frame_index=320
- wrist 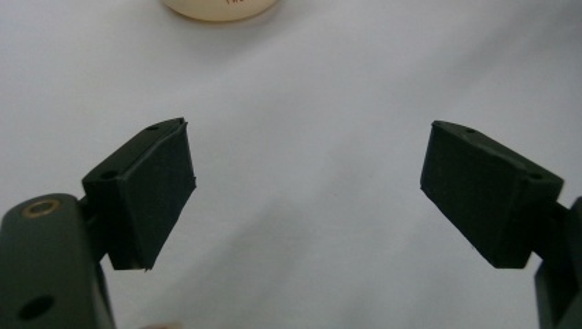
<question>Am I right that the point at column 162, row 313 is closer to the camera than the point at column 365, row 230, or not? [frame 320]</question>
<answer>Yep.</answer>
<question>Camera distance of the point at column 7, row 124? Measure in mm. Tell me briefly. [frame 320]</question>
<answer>163 millimetres, roughly.</answer>
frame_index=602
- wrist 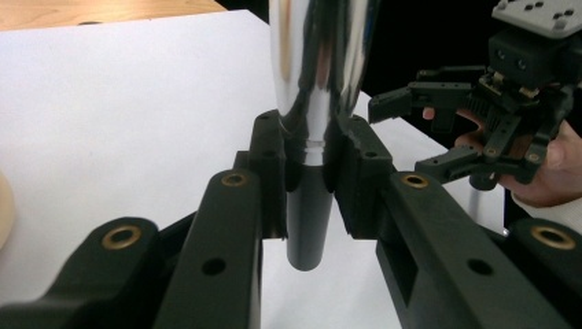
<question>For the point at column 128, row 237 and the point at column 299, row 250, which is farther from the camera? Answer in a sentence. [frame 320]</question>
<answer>The farther one is the point at column 299, row 250.</answer>
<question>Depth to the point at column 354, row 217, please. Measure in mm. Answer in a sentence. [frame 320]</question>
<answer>It's 144 millimetres away.</answer>
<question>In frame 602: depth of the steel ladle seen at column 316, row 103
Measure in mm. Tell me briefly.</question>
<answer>Looks like 80 millimetres.</answer>
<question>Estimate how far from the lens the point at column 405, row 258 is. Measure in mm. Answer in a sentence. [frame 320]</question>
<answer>I'd estimate 134 millimetres.</answer>
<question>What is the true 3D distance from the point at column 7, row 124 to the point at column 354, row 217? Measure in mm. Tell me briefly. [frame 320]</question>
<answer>Around 194 millimetres, point to point.</answer>
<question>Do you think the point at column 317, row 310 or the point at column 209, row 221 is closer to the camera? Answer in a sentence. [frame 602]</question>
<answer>The closer one is the point at column 209, row 221.</answer>
